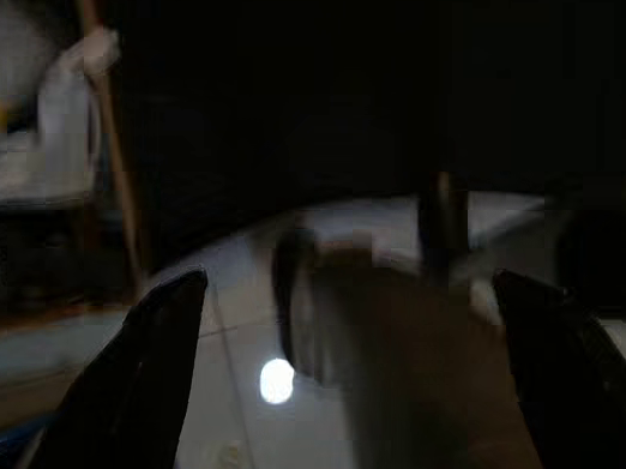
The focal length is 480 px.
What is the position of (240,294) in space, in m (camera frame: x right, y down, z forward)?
(-0.102, 0.084, 0.678)

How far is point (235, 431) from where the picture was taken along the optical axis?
732 millimetres

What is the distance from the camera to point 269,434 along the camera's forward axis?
74.6 cm

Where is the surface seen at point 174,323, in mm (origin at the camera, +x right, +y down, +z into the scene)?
(-27, 17, 93)

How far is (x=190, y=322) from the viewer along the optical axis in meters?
0.104

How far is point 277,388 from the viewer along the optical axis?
738 millimetres

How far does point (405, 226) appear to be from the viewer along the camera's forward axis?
682 millimetres

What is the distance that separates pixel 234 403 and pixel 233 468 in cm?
10.8

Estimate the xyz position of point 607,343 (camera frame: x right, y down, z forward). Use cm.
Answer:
(5.1, 1.9, 8.2)

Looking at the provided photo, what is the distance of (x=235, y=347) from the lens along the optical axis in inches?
27.81

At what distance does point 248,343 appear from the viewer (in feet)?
2.331

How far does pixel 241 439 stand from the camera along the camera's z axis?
737 millimetres

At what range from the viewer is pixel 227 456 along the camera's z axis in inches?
28.93

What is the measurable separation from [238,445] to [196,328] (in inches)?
27.65
